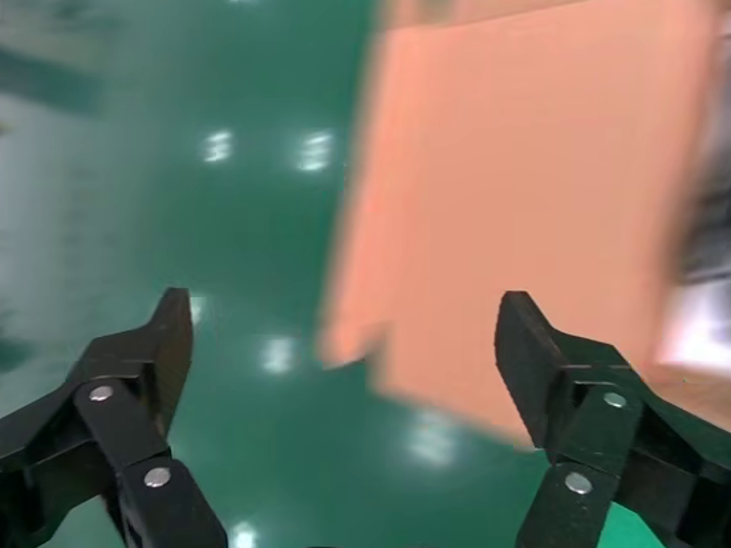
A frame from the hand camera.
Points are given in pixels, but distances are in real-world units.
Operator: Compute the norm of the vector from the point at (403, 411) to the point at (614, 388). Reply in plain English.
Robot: The estimated distance from the point at (614, 388) to the point at (403, 411) is 28.1 centimetres.
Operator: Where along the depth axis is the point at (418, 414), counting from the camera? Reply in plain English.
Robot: In this image, the depth of the point at (418, 414) is roughly 37.8 centimetres.
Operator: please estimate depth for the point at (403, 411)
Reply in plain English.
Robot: The distance between the lens and the point at (403, 411) is 38.6 centimetres.
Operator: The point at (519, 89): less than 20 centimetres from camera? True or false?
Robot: false
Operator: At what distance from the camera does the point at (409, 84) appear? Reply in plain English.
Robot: The point at (409, 84) has a depth from the camera of 39.5 centimetres.
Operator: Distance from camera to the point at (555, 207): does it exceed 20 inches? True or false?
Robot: false
